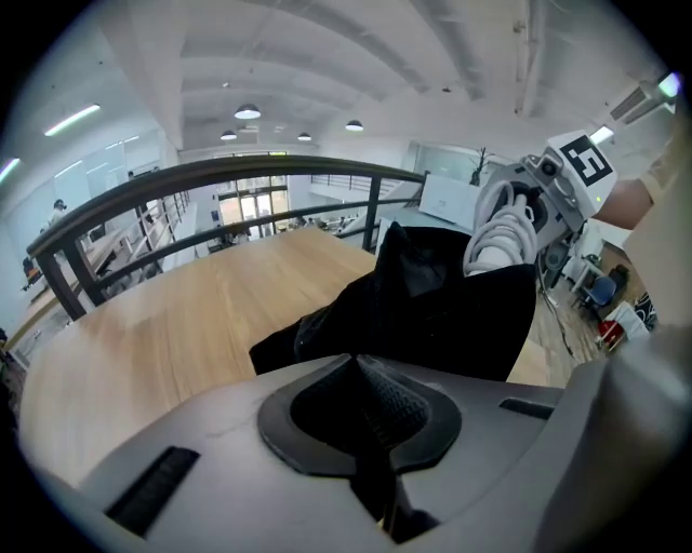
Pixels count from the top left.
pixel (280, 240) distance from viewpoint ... 49.8 cm.
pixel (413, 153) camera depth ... 452.2 cm.
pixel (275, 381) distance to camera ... 6.4 cm.
